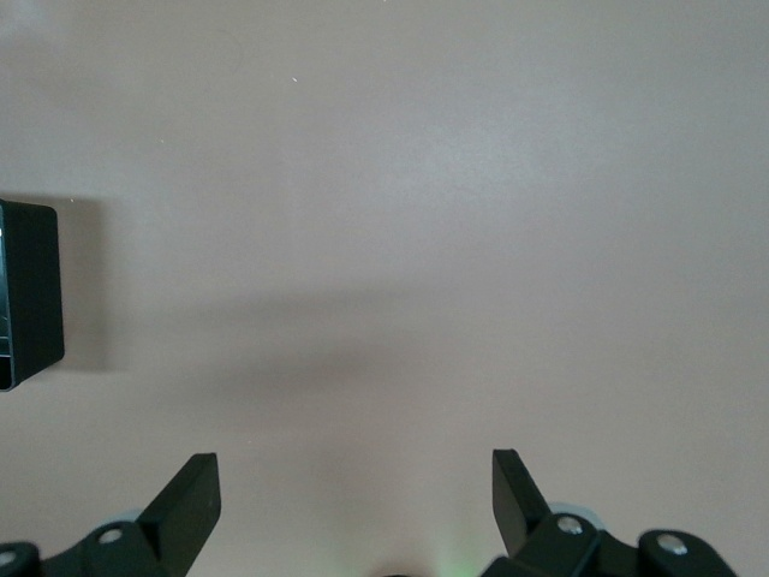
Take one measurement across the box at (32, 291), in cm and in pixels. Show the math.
Physical size ≈ 22.1 cm
Edges: (32, 204), (32, 375)
Size in the image = 375 − 204 = 171 px
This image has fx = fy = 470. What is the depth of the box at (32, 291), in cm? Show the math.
Depth = focal length × physical size ÷ size in the image = 470 × 22.1 ÷ 171 = 60.7 cm
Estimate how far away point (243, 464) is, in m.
0.69
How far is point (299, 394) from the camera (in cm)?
67.3
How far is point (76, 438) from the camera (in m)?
0.70
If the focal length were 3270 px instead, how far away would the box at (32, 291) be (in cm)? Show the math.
Depth = focal length × physical size ÷ size in the image = 3270 × 22.1 ÷ 171 = 422.6 cm
